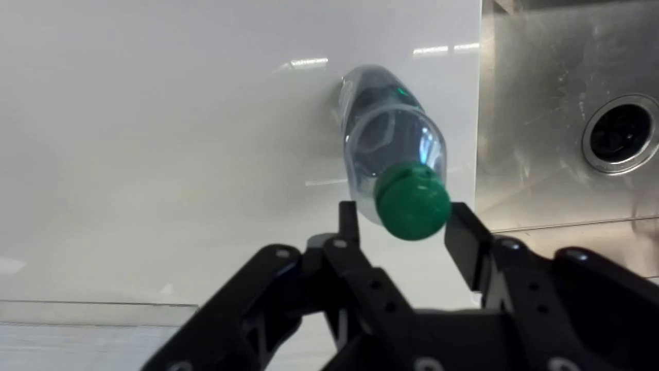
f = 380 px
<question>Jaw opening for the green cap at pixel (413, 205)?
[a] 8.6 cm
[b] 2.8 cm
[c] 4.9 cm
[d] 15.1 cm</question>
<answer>[b]</answer>
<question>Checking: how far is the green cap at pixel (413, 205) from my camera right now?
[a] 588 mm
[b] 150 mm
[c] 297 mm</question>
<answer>[b]</answer>
